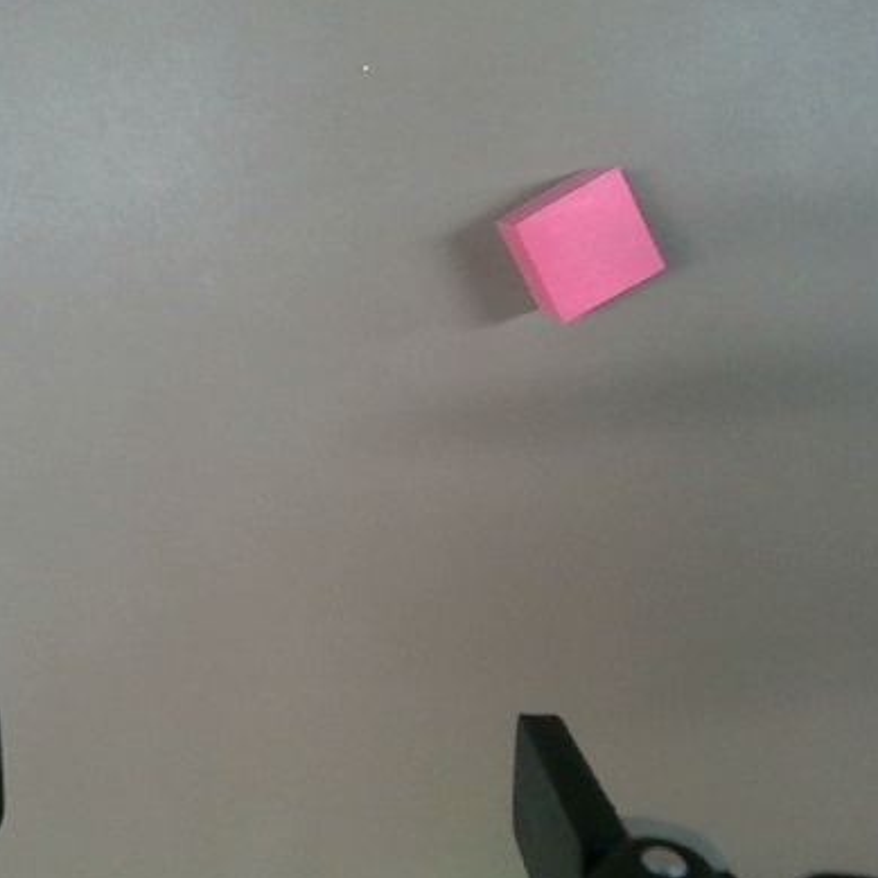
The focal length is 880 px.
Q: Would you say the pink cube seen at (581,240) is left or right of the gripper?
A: right
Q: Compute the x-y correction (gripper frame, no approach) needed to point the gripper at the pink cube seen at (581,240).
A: right 14.8 centimeters / up 13.6 centimeters
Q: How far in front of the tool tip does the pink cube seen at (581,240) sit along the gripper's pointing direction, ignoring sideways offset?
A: 30.1 centimeters
